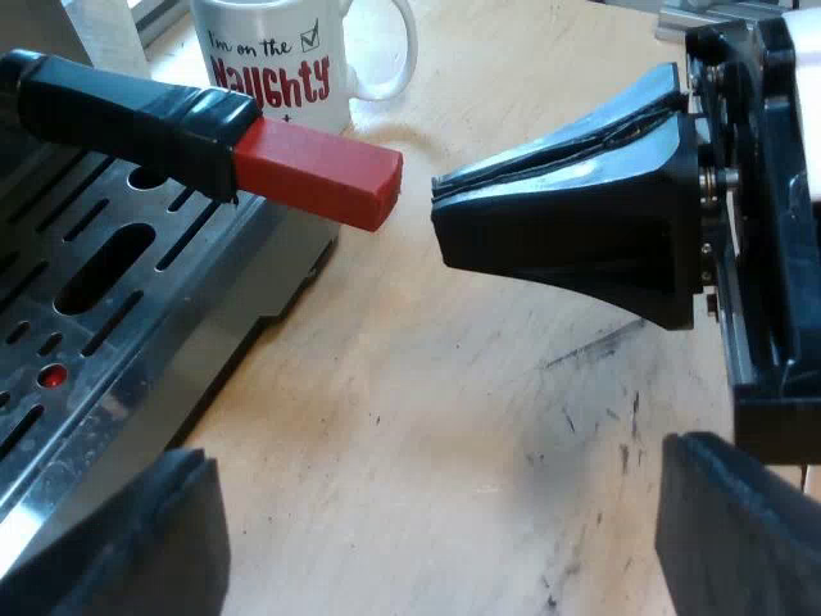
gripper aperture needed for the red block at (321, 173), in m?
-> 0.023 meters
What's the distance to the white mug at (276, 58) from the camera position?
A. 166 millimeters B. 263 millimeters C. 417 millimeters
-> C. 417 millimeters
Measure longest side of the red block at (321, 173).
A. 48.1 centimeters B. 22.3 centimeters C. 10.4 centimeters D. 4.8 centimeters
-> D. 4.8 centimeters
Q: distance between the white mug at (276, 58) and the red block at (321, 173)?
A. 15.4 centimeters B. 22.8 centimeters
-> B. 22.8 centimeters
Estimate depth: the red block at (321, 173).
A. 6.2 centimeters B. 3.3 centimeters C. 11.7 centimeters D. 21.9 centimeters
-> D. 21.9 centimeters
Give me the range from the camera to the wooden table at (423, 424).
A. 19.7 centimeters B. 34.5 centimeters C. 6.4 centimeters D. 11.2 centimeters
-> B. 34.5 centimeters
